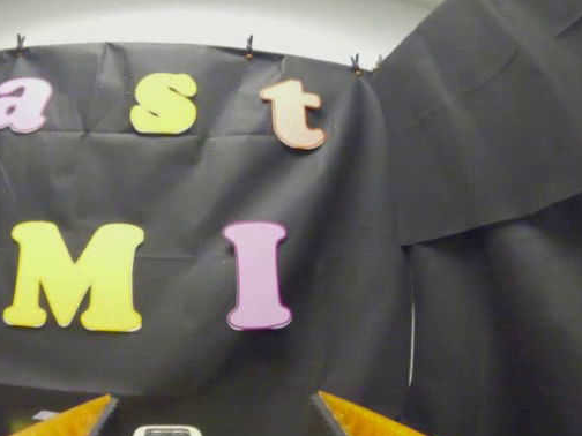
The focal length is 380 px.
Prompt: Depth to the spot at pixel (x=393, y=5), please. Use inches.
Response: 63.8 inches, roughly.

Prompt: the spot at pixel (x=143, y=44) further from lens than the spot at pixel (x=187, y=299)
Response: yes

Prompt: Find how much deeper the spot at pixel (x=214, y=85) is than the spot at pixel (x=29, y=252) in this image. Use inches.
Response: Around 14.1 inches deeper.

Prompt: how far away is the spot at pixel (x=119, y=99) from the camera in this shot
Use inches.
Response: Somewhere near 39.2 inches.

Prompt: For this image, determine the depth of the spot at pixel (x=9, y=30). Use inches.
Response: Close to 37.8 inches.

